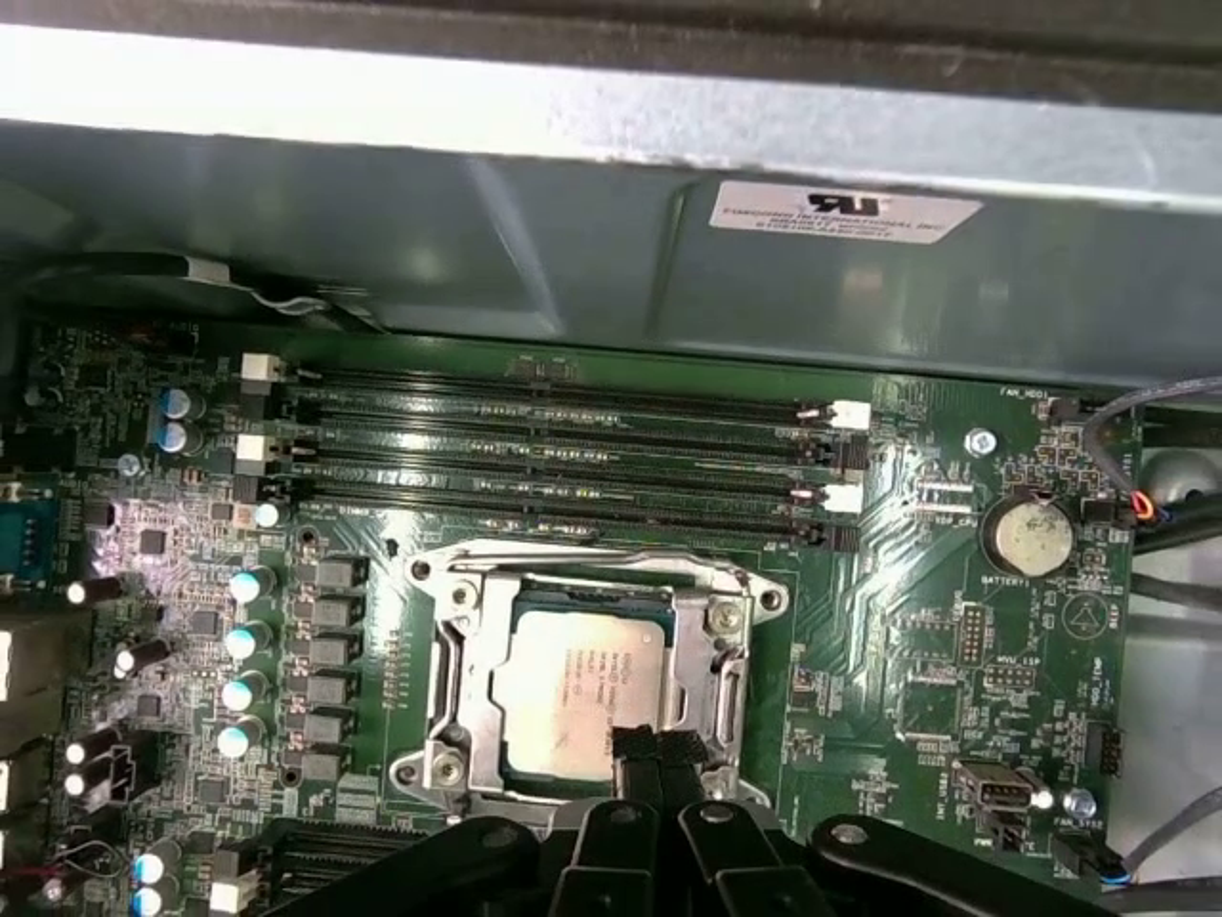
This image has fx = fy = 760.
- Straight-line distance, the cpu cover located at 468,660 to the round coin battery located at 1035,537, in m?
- Just about 0.151 metres.
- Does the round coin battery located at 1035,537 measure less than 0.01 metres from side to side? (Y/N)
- N
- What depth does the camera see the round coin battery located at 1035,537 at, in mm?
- Roughly 195 millimetres from the viewpoint.
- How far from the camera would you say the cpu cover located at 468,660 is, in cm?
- It's roughly 19.8 centimetres from the lens.
